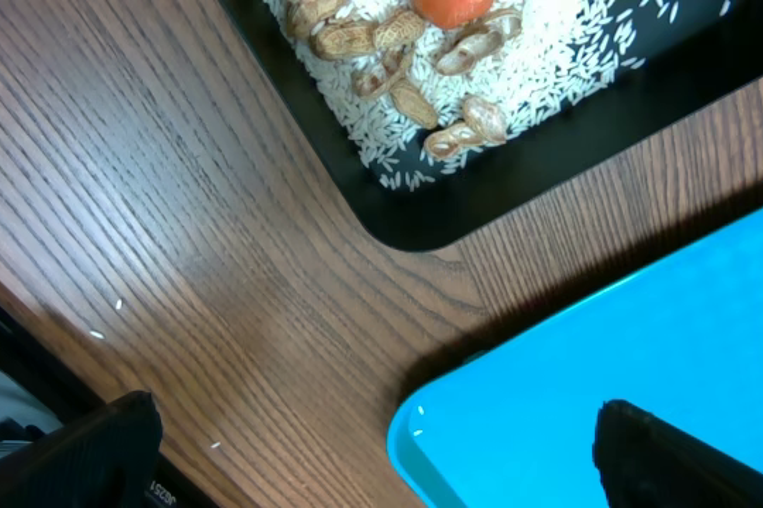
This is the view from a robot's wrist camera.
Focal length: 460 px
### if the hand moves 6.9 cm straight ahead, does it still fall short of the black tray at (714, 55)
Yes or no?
Yes

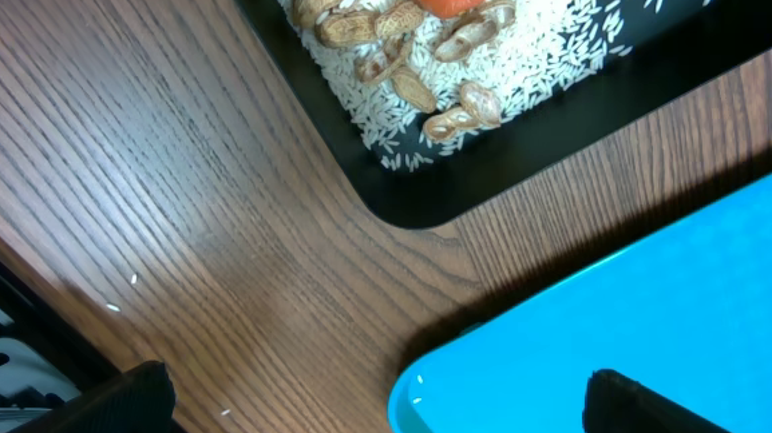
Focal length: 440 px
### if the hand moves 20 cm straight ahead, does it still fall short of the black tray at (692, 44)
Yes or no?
No

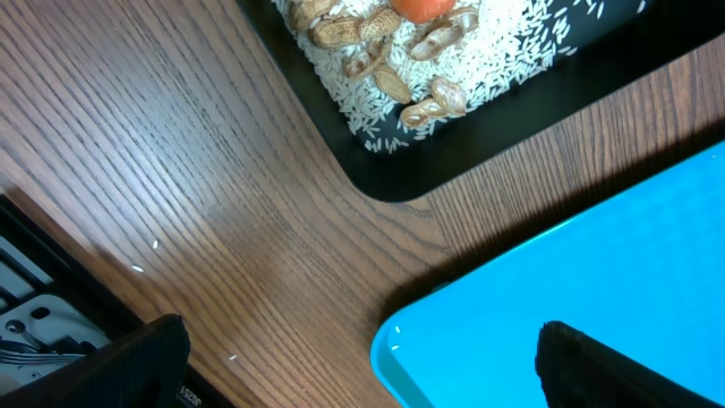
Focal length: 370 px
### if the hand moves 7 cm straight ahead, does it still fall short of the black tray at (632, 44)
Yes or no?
Yes

